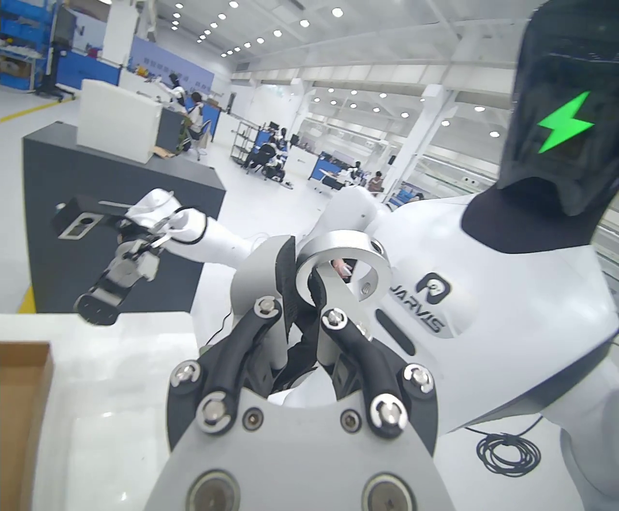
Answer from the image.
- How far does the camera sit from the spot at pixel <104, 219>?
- 33.5 centimetres
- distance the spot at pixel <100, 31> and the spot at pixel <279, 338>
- 737.0 centimetres
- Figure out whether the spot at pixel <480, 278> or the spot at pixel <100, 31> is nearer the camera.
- the spot at pixel <480, 278>
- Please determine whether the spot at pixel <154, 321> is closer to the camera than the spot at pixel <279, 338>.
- no
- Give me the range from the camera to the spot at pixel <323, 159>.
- 637.6 centimetres
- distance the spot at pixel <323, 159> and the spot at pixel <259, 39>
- 377.2 centimetres
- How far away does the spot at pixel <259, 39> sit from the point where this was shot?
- 608.6 centimetres
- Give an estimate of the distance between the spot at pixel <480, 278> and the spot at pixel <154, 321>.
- 71.5 centimetres
